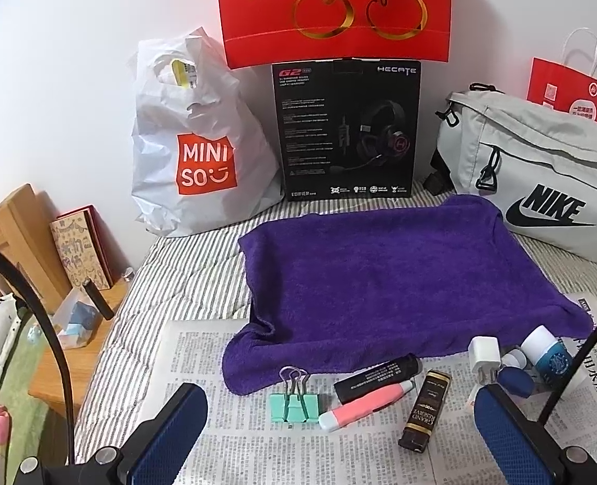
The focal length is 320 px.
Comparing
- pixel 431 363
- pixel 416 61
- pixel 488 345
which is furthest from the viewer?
pixel 416 61

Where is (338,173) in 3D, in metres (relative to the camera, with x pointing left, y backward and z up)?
(-0.062, -0.507, 0.111)

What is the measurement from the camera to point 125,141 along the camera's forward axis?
0.58m

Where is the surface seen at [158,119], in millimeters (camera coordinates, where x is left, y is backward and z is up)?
(189, -381, 170)

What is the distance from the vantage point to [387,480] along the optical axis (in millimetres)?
188

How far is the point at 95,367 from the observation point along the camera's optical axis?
0.32 m

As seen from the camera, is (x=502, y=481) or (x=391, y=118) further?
(x=391, y=118)

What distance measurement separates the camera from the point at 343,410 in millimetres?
238

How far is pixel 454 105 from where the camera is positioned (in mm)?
444

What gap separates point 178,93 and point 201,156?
101 millimetres

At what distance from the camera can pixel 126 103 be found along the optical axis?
1.767 feet

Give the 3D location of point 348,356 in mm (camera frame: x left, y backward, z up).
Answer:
(-44, -269, -101)

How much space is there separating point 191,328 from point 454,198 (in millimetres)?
401

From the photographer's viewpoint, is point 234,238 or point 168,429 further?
point 234,238

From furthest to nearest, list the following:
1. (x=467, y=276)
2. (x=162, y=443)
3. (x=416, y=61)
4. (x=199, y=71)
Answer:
(x=416, y=61), (x=467, y=276), (x=199, y=71), (x=162, y=443)

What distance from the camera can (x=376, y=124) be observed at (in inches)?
17.74

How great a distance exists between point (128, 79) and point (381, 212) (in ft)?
1.78

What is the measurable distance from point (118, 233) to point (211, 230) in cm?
36.9

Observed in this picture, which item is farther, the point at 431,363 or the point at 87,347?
the point at 87,347

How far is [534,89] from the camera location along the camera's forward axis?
428mm

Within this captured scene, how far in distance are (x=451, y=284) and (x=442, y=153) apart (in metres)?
0.26

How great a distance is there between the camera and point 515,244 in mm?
345

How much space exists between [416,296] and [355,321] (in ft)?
0.26
